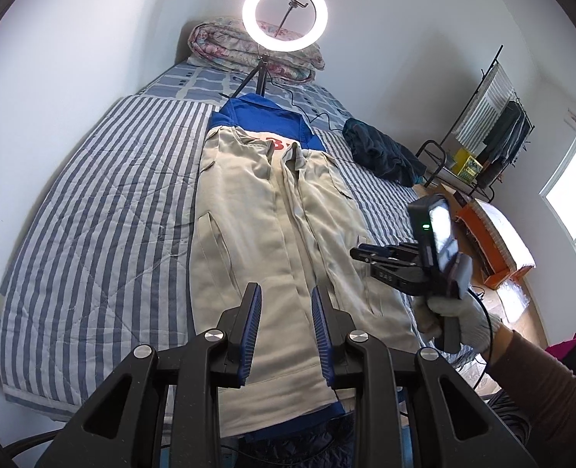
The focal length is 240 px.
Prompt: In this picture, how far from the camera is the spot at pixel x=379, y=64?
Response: 140.9 centimetres

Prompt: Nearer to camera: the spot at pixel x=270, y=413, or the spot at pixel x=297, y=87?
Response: the spot at pixel x=270, y=413

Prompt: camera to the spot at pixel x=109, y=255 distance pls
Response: 22.8 centimetres

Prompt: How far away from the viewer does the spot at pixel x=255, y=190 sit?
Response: 36.7 centimetres

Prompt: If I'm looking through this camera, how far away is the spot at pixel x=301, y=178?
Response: 44.6 centimetres

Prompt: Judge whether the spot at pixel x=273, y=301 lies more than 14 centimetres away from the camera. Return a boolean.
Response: true

